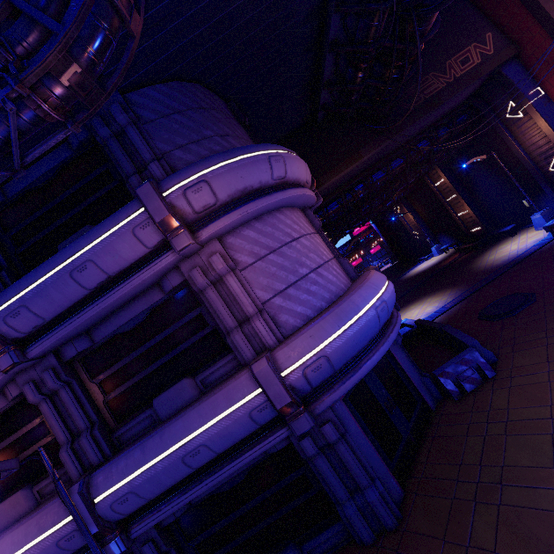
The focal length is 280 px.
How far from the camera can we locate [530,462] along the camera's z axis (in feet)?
18.7

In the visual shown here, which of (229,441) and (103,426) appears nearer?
(229,441)

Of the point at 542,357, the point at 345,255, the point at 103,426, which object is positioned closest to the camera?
the point at 103,426

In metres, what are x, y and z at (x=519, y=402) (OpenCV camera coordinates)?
(6.15, 3.19, 7.17)

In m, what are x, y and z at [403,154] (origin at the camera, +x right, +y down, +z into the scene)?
(8.46, -8.21, 18.88)

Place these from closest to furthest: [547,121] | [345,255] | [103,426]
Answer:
[103,426], [547,121], [345,255]

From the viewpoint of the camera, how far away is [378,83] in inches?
481

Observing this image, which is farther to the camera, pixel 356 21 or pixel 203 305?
pixel 356 21

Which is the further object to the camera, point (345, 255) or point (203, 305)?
point (345, 255)

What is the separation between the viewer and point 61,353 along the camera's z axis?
23.4 ft

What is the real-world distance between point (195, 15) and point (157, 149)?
11.4ft

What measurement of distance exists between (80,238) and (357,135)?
1397cm

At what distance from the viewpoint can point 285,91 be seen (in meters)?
11.9

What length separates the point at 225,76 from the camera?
9307 millimetres

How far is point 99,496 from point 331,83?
53.8 ft

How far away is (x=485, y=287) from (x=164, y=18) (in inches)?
688

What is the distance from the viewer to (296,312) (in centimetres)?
709

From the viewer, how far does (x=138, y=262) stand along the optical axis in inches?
261

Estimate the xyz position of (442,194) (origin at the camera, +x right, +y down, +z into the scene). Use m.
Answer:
(14.97, -7.41, 25.45)

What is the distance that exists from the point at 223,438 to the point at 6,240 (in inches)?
308

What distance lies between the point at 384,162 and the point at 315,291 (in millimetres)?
13995

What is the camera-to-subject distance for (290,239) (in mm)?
7714

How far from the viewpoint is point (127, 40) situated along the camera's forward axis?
6694 millimetres
